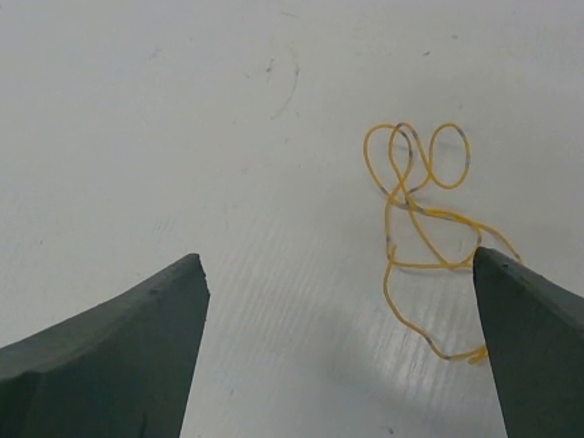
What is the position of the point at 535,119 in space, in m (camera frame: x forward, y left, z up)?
(0.229, -0.112, 0.046)

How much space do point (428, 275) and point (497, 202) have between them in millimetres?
45

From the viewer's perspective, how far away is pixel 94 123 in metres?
0.31

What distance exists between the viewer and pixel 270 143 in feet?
0.89

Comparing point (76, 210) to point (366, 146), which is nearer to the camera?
point (366, 146)

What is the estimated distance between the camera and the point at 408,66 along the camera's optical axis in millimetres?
258

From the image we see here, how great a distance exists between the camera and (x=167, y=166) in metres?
0.29

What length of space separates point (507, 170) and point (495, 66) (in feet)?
0.18

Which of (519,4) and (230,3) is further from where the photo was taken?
(230,3)

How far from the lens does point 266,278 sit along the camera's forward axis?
25.0cm

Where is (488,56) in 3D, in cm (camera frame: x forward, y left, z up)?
(24.6, -9.7, 8.0)

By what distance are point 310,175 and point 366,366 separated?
0.310 feet

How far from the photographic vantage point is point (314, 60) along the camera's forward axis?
27.7 cm

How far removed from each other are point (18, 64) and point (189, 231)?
0.18m

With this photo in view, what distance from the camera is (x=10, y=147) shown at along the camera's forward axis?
32.9cm

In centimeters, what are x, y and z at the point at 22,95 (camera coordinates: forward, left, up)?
(33.9, 16.7, 7.7)

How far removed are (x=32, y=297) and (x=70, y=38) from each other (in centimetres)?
16.5

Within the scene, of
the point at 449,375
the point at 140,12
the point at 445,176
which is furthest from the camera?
the point at 140,12

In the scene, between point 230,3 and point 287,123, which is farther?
point 230,3

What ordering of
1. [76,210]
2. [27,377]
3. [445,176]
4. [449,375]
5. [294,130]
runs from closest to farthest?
[27,377]
[449,375]
[445,176]
[294,130]
[76,210]

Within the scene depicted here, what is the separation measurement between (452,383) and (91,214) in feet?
0.67

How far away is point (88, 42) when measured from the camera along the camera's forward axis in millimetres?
335

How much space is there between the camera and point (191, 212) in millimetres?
274
